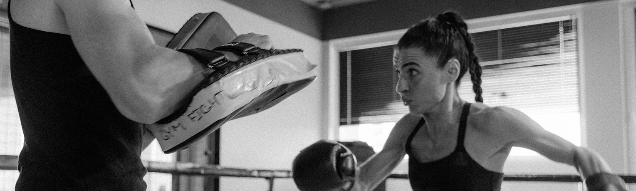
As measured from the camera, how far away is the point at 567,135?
15.0 ft

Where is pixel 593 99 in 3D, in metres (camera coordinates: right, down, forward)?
(2.11, 0.03, 4.42)

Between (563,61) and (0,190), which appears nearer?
(0,190)

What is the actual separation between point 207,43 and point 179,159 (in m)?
3.32

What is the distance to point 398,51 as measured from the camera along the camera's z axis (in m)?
2.17

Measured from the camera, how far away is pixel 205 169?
269 centimetres

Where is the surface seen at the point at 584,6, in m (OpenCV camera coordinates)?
(2.10, -0.70, 4.54)

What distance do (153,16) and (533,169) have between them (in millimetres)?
3156

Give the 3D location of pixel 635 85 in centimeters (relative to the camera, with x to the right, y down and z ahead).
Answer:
(240, -8, 435)

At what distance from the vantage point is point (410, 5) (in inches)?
209

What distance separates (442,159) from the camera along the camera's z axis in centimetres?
205

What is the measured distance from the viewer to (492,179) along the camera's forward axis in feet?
6.60

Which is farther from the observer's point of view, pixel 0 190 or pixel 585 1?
pixel 585 1

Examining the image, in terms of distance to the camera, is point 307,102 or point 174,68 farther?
point 307,102

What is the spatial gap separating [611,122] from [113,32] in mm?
4486

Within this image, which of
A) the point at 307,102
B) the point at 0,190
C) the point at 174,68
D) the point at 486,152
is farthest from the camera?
the point at 307,102

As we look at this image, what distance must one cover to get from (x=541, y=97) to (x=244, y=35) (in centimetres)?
442

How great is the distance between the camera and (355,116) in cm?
565

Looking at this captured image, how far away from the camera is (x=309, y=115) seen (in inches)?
218

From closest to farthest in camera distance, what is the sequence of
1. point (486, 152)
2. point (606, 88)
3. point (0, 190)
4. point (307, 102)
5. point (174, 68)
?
point (174, 68)
point (486, 152)
point (0, 190)
point (606, 88)
point (307, 102)

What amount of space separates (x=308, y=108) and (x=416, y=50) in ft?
11.3

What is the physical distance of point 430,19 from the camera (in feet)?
7.15

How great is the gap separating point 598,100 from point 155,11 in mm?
3330
